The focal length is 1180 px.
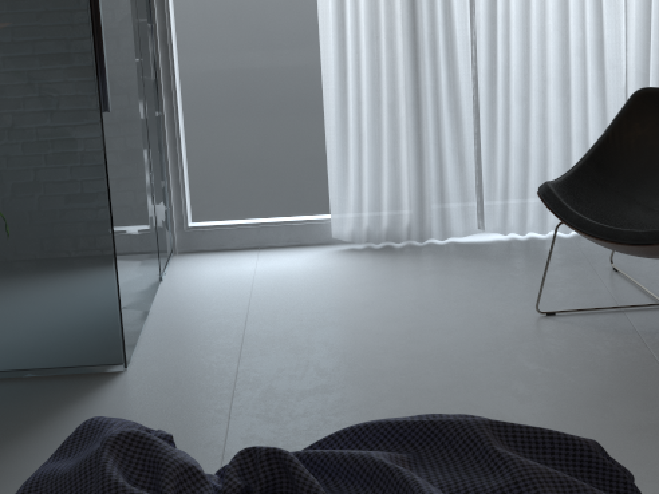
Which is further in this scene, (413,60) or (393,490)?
(413,60)

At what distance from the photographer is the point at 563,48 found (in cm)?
463

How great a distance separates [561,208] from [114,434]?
2272 mm

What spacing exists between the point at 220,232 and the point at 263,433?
1719 millimetres

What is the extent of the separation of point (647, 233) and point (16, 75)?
6.50 feet

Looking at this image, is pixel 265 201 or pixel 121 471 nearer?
pixel 121 471

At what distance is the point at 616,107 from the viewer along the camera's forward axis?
15.6 ft

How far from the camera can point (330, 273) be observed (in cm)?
462

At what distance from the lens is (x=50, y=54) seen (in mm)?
3533

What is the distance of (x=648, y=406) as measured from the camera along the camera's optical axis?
3367 mm

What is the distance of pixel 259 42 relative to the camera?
15.7ft

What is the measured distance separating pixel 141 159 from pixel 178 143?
0.58 m

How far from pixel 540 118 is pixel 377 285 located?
3.25ft

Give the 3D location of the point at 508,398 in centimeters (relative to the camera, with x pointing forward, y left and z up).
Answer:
(347, -52, -43)

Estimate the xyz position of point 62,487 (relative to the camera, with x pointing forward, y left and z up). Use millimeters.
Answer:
(1921, 420, -375)

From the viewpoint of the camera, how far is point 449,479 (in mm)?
1826

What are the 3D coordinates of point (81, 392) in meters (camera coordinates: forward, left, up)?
(3.70, 0.76, -0.44)

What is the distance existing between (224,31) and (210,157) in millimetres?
530

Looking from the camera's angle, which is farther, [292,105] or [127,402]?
[292,105]

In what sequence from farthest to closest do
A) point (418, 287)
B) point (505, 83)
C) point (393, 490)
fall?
point (505, 83)
point (418, 287)
point (393, 490)

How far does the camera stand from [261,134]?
16.0 ft

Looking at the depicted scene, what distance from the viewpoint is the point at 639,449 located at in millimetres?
3137

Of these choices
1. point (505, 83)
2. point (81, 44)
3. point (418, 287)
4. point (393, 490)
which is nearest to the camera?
point (393, 490)
